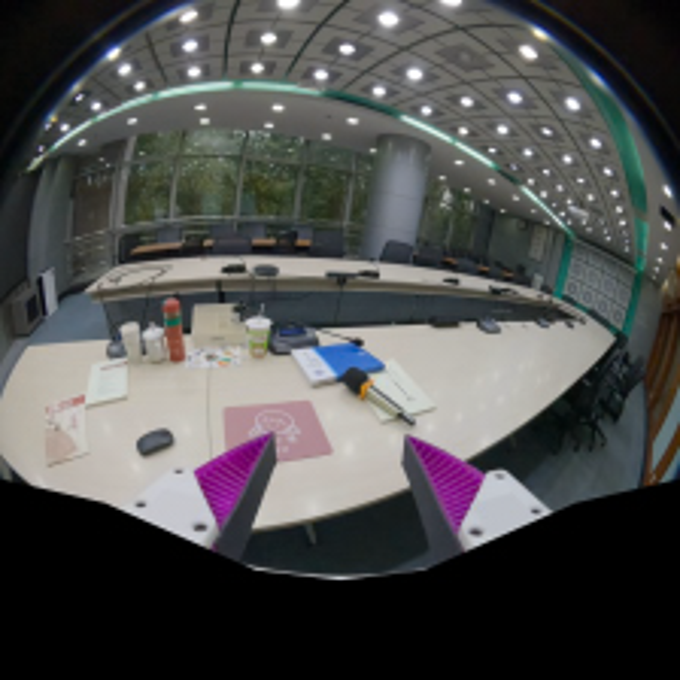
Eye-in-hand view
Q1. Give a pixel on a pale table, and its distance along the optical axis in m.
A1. column 487, row 380, 1.03 m

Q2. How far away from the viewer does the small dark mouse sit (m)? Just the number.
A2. 0.49

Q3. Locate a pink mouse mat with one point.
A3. column 283, row 429

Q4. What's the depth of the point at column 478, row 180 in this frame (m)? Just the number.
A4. 5.16

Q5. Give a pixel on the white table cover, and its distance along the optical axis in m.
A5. not in frame

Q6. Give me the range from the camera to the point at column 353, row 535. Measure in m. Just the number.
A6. 1.11

